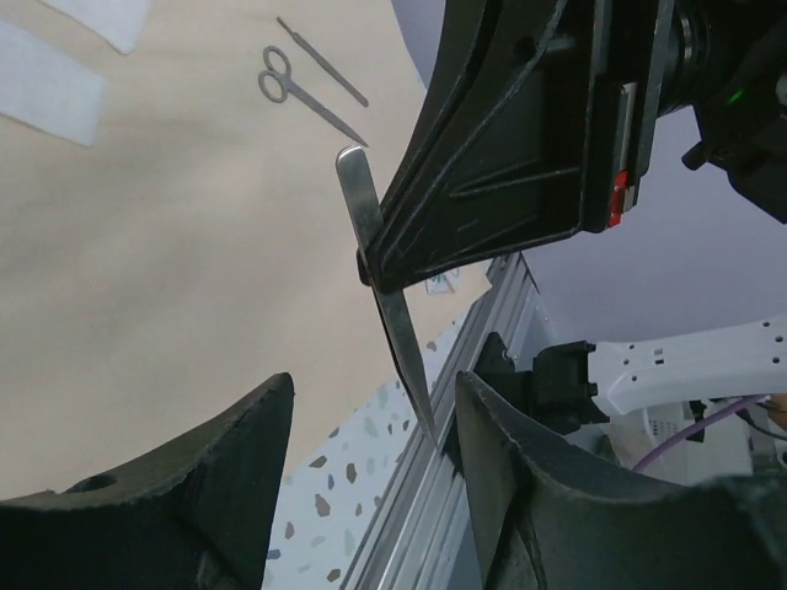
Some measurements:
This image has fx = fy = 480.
Is my end effector aligned on the slim flat steel instrument located at (x=355, y=202) inside 0.8 inches? Answer yes or no. no
Tell me how far the end effector's fingertips are from the thin metal probe located at (x=324, y=60). ~16.5 inches
Moving forward 1.8 inches along where it's aimed, does the hand stay short of the slim flat steel instrument located at (x=355, y=202)? Answer yes or no. no
